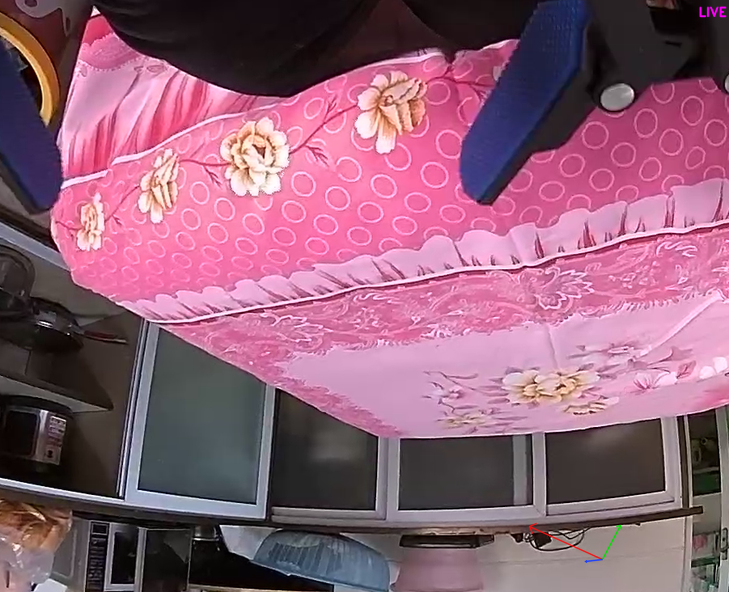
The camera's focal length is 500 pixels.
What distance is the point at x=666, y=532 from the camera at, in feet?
Roughly 4.8 ft.
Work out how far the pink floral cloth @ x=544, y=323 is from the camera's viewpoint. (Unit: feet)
Roughly 1.4 ft.
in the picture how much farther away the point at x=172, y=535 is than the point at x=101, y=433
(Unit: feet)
Around 0.7 ft, I think.
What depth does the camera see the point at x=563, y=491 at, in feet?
The depth is 4.1 ft.
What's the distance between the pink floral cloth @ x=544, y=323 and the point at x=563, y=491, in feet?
My estimate is 3.5 ft.
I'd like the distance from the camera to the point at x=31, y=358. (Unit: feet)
Looks like 4.6 ft.
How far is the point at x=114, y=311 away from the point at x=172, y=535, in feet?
Around 2.5 ft, point to point.
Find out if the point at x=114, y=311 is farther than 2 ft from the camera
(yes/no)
yes
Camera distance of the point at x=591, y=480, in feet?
I'd say 4.1 ft.
